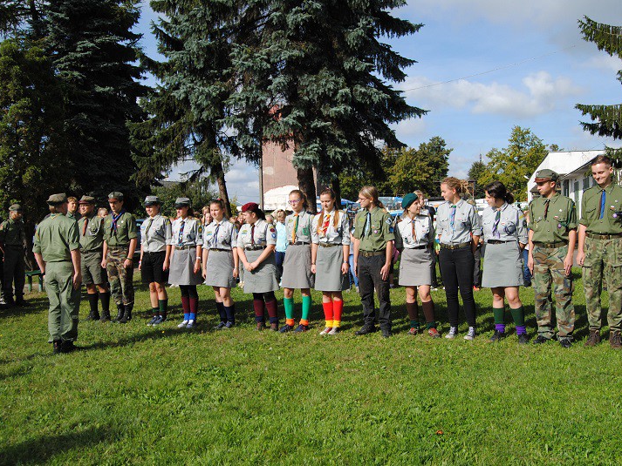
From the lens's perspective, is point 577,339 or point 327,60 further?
point 327,60

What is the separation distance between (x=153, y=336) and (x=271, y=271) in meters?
2.10

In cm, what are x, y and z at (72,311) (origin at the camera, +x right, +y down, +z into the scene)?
(-330, 109, 728)

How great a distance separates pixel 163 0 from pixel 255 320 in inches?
594

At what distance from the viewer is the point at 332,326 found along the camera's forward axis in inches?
319

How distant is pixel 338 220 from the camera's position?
7968 millimetres

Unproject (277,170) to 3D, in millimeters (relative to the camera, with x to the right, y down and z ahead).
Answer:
(-3974, -7568, 62604)

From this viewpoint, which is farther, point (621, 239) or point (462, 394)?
point (621, 239)

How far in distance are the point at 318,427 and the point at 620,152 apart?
16386mm

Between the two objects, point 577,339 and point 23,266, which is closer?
point 577,339

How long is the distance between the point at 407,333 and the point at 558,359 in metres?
2.34

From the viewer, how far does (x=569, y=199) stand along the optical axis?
6.61 metres

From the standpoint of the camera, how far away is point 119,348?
24.4 ft

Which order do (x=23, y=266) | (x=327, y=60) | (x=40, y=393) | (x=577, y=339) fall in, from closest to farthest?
(x=40, y=393) → (x=577, y=339) → (x=23, y=266) → (x=327, y=60)

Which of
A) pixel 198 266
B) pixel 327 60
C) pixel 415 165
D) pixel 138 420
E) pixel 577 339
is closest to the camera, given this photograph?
pixel 138 420

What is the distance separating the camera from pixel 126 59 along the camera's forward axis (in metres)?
25.4

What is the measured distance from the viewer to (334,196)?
781 centimetres

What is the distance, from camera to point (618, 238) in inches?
252

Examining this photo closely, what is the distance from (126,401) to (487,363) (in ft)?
13.0

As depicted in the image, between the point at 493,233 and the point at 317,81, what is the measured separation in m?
10.1

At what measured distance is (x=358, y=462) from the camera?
3.76 m

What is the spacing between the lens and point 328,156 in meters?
16.2

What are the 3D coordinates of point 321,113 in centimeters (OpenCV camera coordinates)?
(34, -378, 1640)
